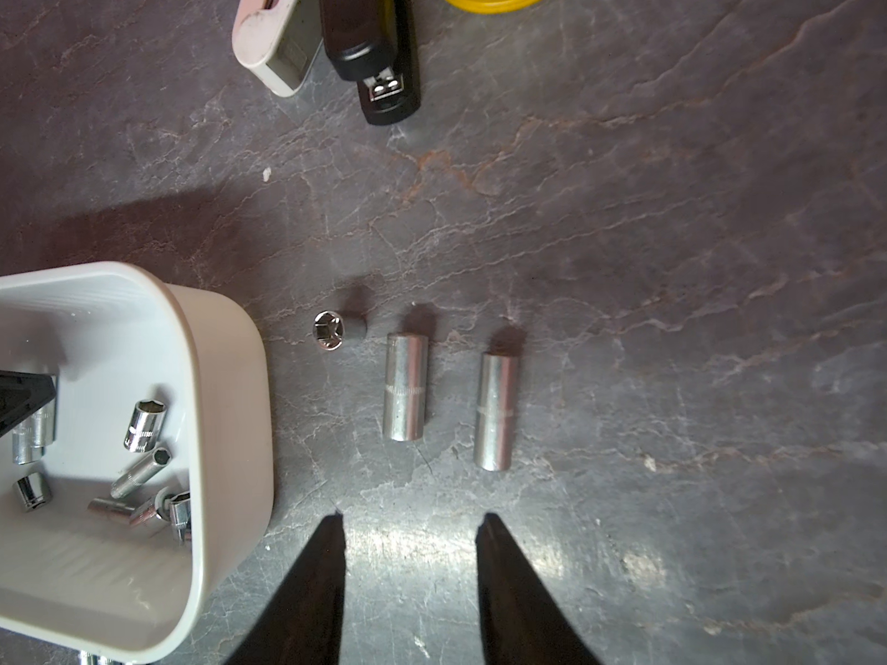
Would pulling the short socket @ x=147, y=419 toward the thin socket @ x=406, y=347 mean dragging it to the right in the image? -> yes
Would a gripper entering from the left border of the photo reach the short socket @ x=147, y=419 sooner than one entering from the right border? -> yes
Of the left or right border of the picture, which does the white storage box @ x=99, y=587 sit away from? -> right
